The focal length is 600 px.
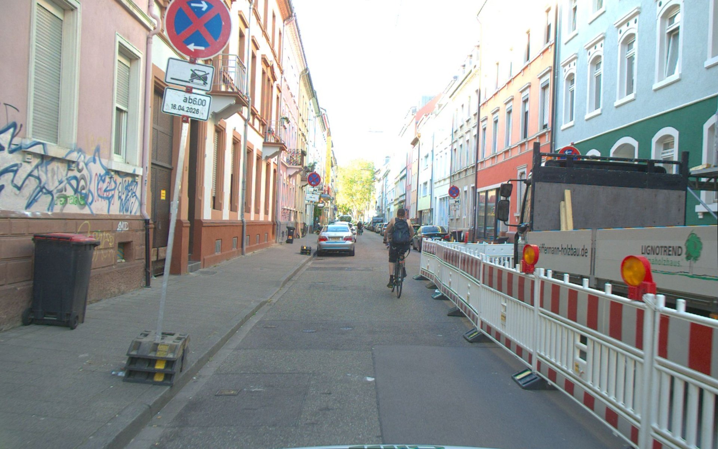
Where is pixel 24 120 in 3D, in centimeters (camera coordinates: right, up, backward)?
(-392, 110, -696)

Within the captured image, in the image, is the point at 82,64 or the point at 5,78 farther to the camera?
the point at 82,64

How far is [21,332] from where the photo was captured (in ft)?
21.5

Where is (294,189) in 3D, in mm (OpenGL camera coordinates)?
(-4891, 2050, -42176)

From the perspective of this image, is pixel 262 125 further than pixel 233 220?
Yes

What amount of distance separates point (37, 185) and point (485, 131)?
106ft

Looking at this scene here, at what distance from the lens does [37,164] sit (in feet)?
24.0

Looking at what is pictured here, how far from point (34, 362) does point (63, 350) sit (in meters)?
0.57

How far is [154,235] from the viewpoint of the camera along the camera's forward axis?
11724mm

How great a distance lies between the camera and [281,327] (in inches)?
338

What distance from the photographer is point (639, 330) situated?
13.3 ft

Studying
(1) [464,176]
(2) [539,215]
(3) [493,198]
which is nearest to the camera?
(2) [539,215]

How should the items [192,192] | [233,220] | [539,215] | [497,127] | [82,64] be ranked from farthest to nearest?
[497,127] → [233,220] → [192,192] → [539,215] → [82,64]

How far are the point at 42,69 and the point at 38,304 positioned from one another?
9.47 ft

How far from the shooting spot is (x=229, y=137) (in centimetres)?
1870

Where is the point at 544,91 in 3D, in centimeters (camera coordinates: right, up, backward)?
(776, 533, -2605)

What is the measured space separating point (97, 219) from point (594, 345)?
7281 millimetres

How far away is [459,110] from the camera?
152 feet

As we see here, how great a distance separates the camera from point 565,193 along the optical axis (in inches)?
375

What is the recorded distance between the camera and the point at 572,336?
5.19 metres

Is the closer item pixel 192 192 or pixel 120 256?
pixel 120 256

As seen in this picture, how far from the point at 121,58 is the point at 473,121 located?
107 feet

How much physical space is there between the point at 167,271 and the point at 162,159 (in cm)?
241
